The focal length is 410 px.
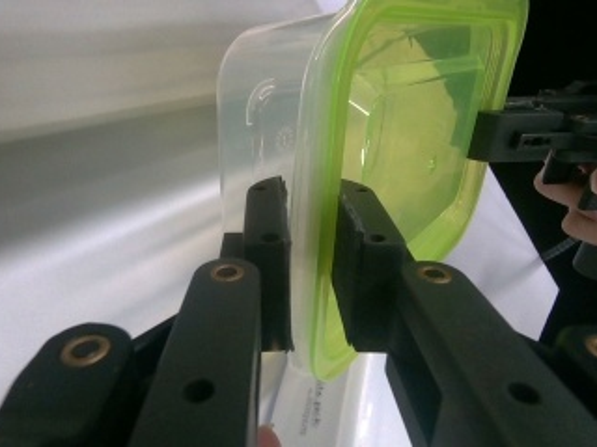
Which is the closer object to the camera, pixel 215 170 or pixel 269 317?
pixel 269 317

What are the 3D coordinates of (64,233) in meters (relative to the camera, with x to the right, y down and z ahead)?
(-0.095, 0.004, 0.160)

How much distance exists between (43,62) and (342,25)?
0.13 meters

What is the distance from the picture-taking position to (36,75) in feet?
0.51

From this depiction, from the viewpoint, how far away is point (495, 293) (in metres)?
0.39

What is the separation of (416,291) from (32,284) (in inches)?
5.58

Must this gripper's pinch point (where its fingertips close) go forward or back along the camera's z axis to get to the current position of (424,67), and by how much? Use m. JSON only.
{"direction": "forward", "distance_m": 0.062}

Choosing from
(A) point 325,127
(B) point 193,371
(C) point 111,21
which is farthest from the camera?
(C) point 111,21

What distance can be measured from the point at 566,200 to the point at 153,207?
22.9 centimetres

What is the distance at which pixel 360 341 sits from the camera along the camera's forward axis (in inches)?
3.66

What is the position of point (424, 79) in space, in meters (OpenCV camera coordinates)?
(0.053, -0.061, 0.172)

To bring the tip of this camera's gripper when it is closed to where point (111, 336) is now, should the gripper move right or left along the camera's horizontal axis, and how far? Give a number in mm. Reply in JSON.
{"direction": "left", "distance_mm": 28}

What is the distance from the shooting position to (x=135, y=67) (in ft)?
0.62

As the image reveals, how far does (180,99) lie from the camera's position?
20.5cm

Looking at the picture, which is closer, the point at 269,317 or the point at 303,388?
the point at 269,317

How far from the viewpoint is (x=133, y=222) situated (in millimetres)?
180

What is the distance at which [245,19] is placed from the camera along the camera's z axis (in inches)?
9.96

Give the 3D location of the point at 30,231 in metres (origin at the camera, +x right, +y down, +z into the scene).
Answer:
(-0.104, 0.003, 0.152)

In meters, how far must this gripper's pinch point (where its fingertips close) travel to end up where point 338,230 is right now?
0.01

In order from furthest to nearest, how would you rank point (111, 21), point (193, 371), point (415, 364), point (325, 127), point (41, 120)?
point (111, 21) > point (41, 120) > point (325, 127) > point (415, 364) > point (193, 371)

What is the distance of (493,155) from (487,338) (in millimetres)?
152

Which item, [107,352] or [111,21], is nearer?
[107,352]

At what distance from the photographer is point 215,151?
224 mm

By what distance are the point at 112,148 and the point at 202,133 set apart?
2.07 inches

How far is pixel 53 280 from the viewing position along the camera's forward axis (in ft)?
0.50

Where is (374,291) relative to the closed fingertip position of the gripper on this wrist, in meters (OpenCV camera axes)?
(0.016, 0.019, -0.021)

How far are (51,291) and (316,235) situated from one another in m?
0.11
